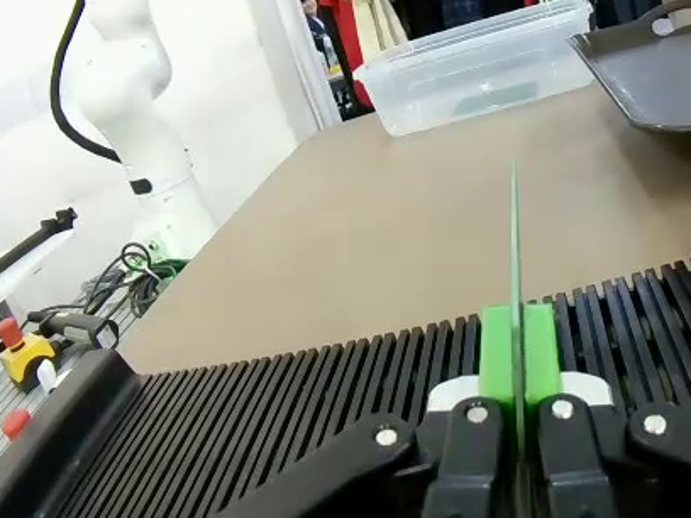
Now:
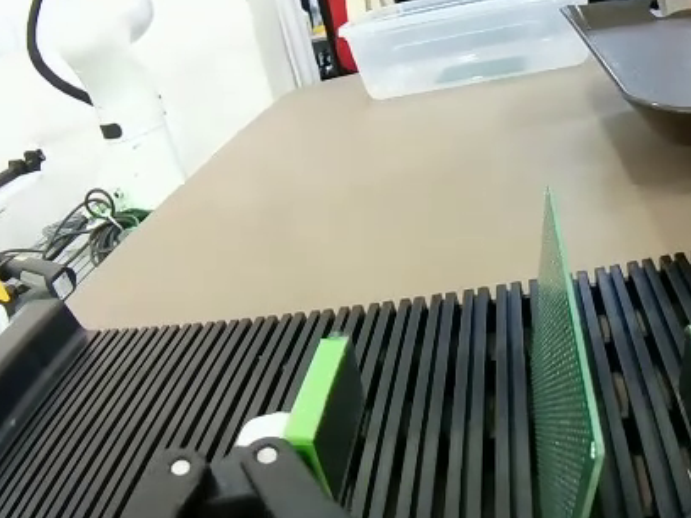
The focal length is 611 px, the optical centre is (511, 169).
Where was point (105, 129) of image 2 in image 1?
[135, 185]
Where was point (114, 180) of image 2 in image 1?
[148, 233]
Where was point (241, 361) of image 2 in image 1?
[286, 392]
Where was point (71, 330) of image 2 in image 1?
[125, 376]
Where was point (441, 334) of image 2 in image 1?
[465, 353]
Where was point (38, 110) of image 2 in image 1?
[66, 170]
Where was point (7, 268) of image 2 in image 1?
[50, 324]
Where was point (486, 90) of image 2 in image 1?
[500, 119]
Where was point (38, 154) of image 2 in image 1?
[69, 213]
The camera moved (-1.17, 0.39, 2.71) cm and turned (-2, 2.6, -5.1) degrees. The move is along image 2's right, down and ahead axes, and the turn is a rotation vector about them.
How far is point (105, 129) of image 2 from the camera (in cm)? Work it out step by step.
Same point in image 1: (135, 185)
Lens distortion: too large to triangulate
Depth ~ 82.3 cm
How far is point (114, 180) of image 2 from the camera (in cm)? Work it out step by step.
Same point in image 1: (148, 233)
Lens distortion: too large to triangulate
Depth ~ 84.2 cm
